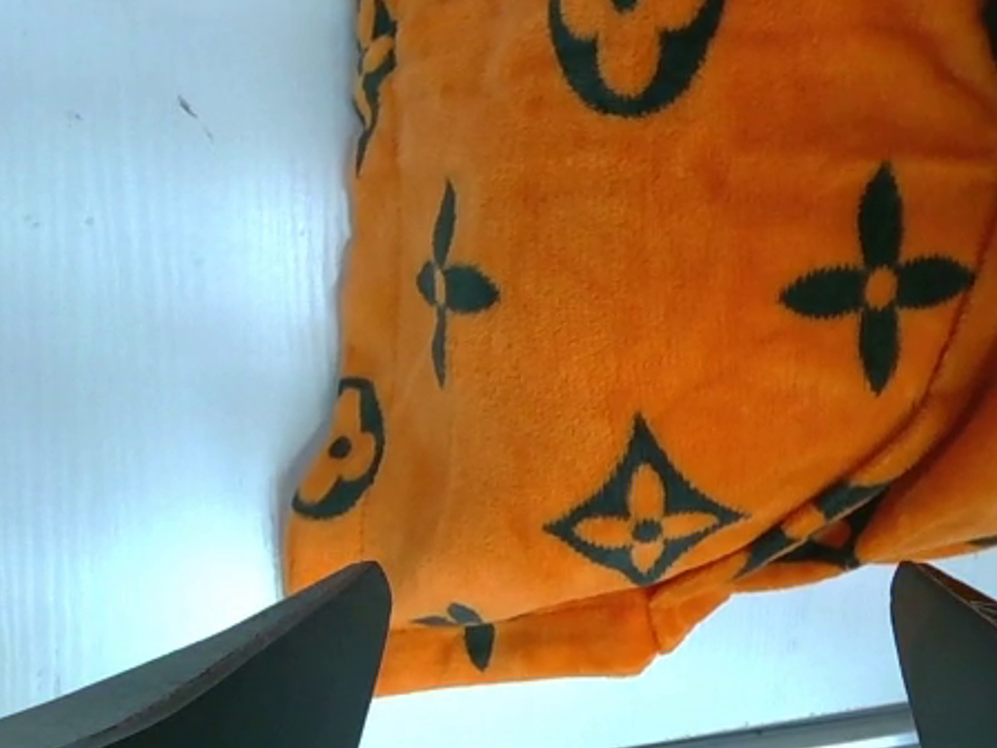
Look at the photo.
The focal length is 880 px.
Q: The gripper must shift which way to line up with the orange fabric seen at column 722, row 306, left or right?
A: right
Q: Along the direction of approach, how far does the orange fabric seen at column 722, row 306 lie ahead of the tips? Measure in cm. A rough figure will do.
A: 10
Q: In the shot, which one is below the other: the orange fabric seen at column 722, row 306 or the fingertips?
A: the fingertips
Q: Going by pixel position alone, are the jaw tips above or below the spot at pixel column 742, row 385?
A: below
